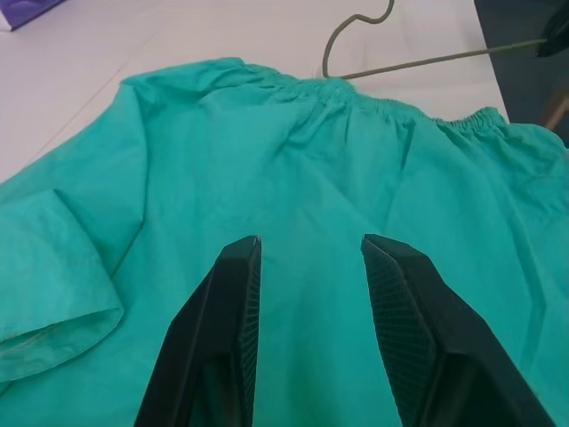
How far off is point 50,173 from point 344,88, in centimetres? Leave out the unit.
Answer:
23.5
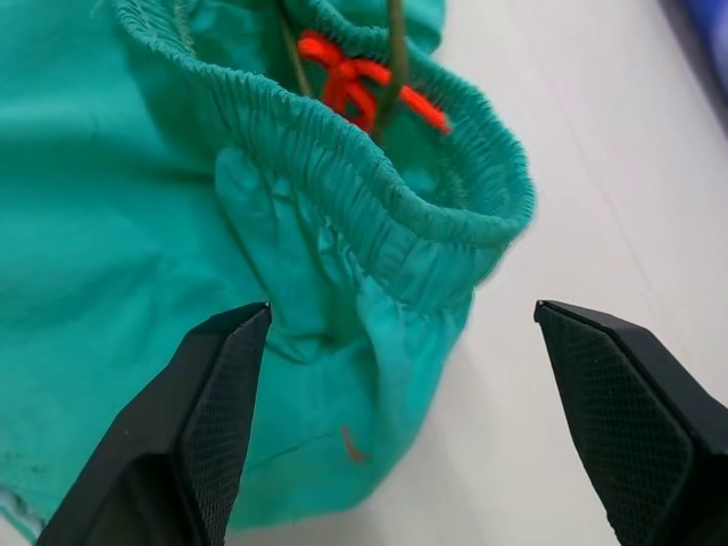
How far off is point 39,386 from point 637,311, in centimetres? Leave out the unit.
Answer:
30.4
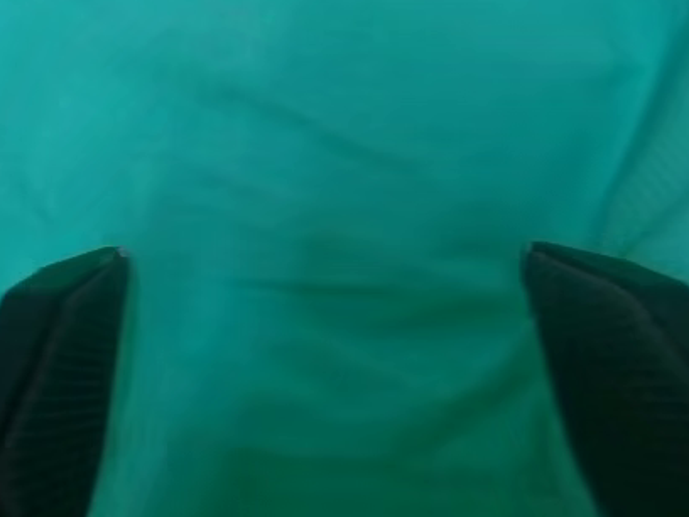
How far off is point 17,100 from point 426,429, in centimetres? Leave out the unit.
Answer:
9.4
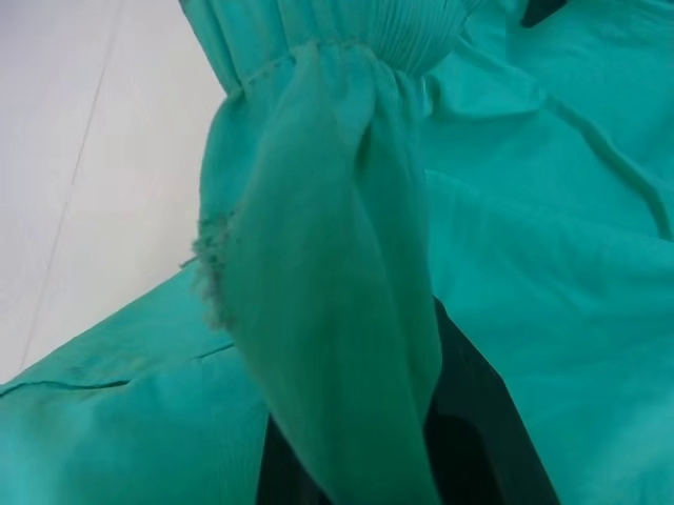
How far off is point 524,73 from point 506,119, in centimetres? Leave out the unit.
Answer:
3.0
